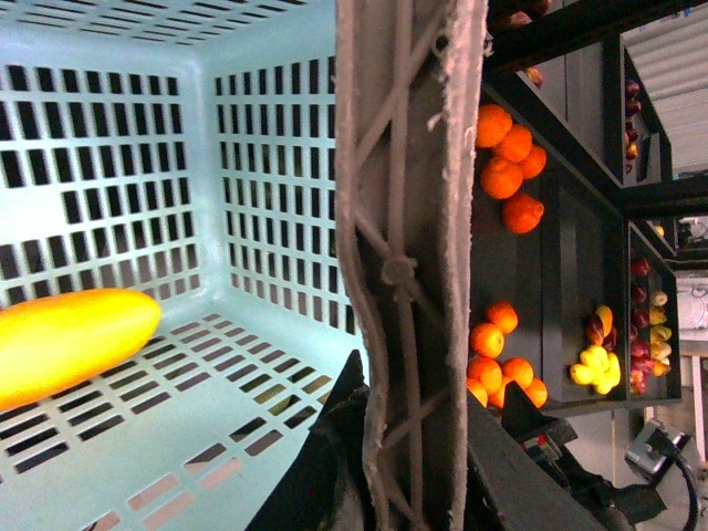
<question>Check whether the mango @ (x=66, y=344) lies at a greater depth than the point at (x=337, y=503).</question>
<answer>Yep.</answer>
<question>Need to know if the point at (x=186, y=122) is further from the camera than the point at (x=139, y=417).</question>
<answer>Yep.</answer>
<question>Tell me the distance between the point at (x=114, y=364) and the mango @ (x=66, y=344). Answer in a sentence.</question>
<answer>The point at (x=114, y=364) and the mango @ (x=66, y=344) are 4 centimeters apart.</answer>
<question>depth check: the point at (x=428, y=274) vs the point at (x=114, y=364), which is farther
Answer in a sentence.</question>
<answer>Between the point at (x=114, y=364) and the point at (x=428, y=274), the one that lies farther from the camera is the point at (x=114, y=364).</answer>
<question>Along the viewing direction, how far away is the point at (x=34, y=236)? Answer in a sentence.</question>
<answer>Along the camera's viewing axis, the point at (x=34, y=236) is 27 centimeters out.</answer>
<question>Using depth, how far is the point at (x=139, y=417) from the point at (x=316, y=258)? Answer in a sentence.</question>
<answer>The point at (x=139, y=417) and the point at (x=316, y=258) sit about 15 centimeters from each other.</answer>
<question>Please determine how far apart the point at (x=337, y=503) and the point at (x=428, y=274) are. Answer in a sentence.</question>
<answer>The distance separating the point at (x=337, y=503) and the point at (x=428, y=274) is roughly 4 centimeters.</answer>
